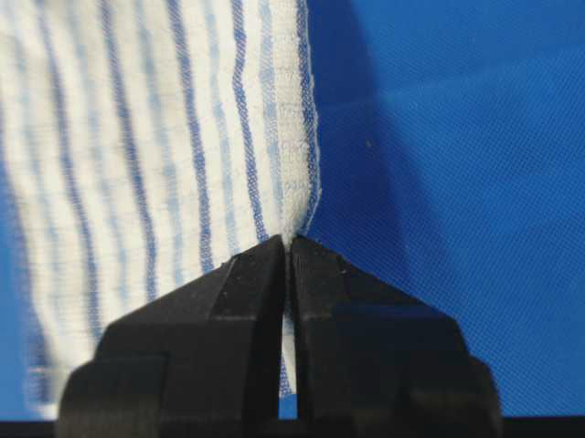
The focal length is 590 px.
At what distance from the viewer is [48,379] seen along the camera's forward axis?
217mm

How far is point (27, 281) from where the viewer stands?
8.68 inches

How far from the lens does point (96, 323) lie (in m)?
0.214

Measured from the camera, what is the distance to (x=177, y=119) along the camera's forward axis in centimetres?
21.2

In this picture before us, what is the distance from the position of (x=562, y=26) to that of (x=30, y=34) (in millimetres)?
190

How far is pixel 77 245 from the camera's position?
21.8 centimetres

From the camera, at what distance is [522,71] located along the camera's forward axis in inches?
8.11

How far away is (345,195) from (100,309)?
97 mm

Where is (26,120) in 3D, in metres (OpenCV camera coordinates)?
(-0.098, -0.040, 0.220)

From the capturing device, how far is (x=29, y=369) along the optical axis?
0.720ft

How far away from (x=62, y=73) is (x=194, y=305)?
157 mm

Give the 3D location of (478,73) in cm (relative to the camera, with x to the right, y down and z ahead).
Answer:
(6.6, -5.4, 20.8)

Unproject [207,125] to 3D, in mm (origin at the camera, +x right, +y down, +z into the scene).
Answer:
(-28, -36, 208)

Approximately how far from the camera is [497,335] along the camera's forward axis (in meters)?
0.201

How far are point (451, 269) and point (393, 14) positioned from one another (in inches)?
3.68

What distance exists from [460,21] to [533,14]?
0.025m

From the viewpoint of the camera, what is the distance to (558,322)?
19.9 cm

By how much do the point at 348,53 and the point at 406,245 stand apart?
72 mm
